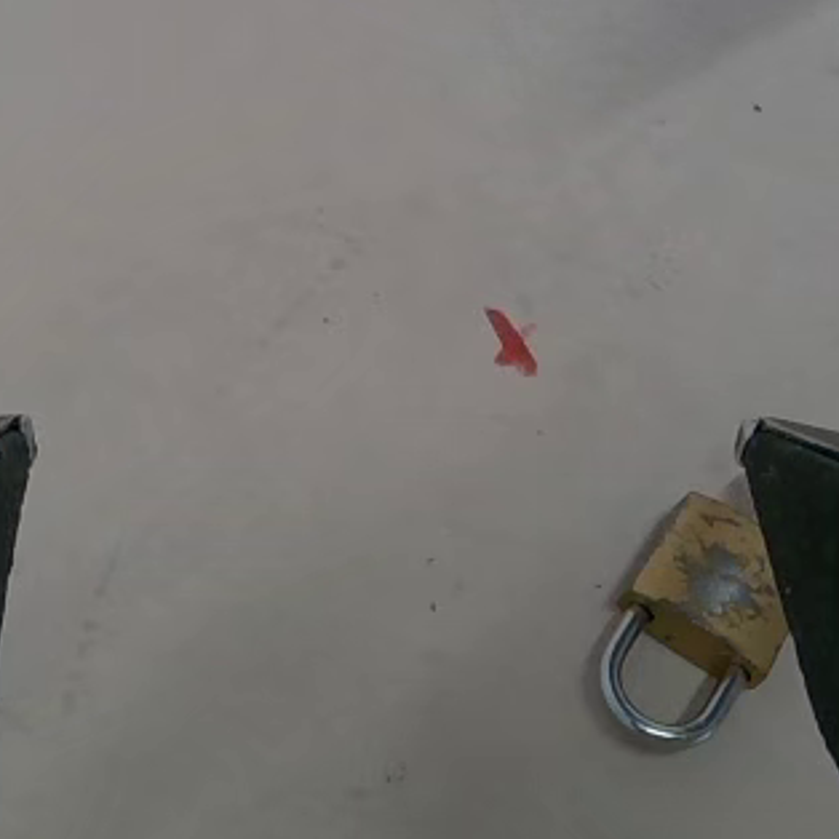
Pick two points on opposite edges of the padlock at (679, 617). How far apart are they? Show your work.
Actual size ≈ 2.2 cm
Edge pixels: (629, 586), (767, 672)
Apparent size = √((767 − 629)² + (672 − 586)²) = 163 px
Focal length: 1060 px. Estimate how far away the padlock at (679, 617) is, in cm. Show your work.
Distance from the camera = focal length × actual size ÷ apparent size = 1060 × 2.2 ÷ 163 = 14.3 cm
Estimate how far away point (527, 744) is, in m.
0.153
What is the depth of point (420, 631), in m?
0.164
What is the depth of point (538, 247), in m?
0.208
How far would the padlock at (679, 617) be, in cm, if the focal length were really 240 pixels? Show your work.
Distance from the camera = focal length × actual size ÷ apparent size = 240 × 2.2 ÷ 163 = 3.2 cm
